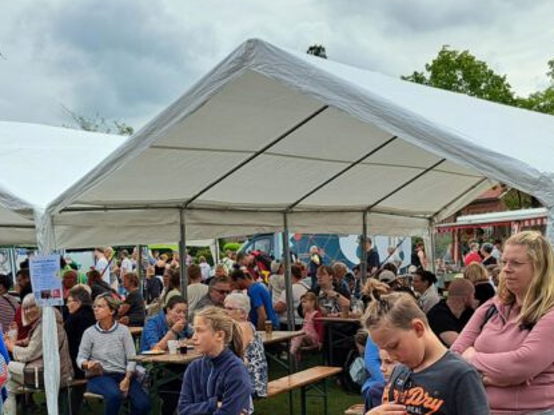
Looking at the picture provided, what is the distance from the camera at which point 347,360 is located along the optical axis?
11.8 meters

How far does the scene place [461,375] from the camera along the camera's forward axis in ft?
10.5

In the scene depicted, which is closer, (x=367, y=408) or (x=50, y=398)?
(x=367, y=408)

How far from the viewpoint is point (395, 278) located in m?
13.8

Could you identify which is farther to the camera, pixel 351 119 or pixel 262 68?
pixel 351 119

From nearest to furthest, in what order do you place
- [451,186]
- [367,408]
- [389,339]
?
[389,339] → [367,408] → [451,186]

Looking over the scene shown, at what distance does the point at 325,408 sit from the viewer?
9.64 m

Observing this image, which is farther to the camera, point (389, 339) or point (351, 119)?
point (351, 119)

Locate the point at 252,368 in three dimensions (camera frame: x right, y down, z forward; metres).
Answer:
(-0.20, 1.37, 8.00)

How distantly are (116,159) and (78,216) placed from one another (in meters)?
1.14

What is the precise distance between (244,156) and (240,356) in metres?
5.42

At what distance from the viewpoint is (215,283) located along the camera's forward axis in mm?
10577

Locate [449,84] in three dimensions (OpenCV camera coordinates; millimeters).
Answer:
(7988, -5690, 47369)

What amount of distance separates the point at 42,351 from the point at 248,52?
368 centimetres

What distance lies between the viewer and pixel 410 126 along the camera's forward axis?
21.8 feet

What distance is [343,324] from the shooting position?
12.5 metres

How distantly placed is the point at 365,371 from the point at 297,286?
7.25m

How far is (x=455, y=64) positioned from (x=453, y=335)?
134ft

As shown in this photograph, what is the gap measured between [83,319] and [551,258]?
610cm

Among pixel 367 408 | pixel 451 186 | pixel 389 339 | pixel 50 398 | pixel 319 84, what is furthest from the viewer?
pixel 451 186

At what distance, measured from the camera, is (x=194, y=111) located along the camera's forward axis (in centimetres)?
770

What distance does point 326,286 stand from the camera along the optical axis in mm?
13830

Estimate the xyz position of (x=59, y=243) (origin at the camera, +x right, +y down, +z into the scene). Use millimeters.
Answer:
(-2056, 333, 8824)
